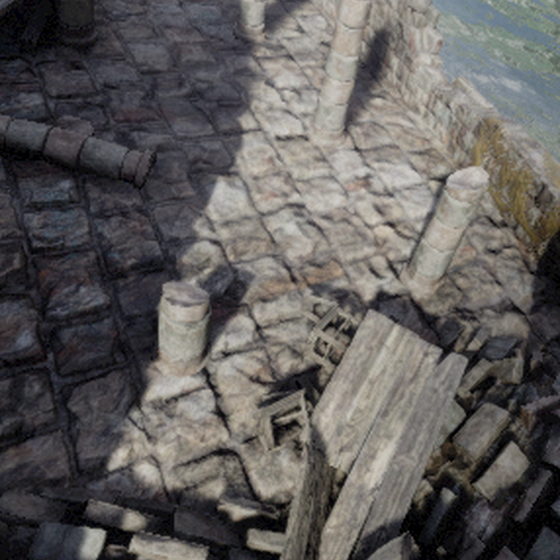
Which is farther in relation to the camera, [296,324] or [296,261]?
[296,261]

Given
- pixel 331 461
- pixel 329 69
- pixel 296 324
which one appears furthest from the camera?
pixel 329 69

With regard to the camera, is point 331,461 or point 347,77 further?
point 347,77

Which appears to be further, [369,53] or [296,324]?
[369,53]

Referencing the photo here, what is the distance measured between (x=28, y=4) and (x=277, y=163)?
6106 millimetres

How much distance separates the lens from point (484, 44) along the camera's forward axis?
78.5 feet

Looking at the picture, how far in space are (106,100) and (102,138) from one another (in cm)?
103

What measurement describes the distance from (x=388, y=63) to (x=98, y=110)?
20.3 feet

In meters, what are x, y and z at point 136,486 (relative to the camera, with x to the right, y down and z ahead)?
(-1.41, 2.10, 7.29)

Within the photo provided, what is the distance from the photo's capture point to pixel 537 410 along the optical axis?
7.68 metres

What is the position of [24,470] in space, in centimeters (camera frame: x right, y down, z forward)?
(-248, 186, 725)

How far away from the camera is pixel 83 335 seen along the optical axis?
27.4 ft

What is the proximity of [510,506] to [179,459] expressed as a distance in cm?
375

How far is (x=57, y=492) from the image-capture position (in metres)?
7.13

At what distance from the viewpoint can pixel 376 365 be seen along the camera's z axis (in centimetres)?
784

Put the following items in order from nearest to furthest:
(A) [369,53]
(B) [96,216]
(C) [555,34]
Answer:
(B) [96,216] < (A) [369,53] < (C) [555,34]

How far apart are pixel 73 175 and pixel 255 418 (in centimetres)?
483

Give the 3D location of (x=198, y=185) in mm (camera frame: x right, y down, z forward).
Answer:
(-1246, -1587, 10498)

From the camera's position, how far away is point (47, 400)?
25.5 feet

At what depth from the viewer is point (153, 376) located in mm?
8140

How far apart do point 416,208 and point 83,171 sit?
5440 mm

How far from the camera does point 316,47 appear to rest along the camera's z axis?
551 inches

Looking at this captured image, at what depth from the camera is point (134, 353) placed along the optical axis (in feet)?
27.3
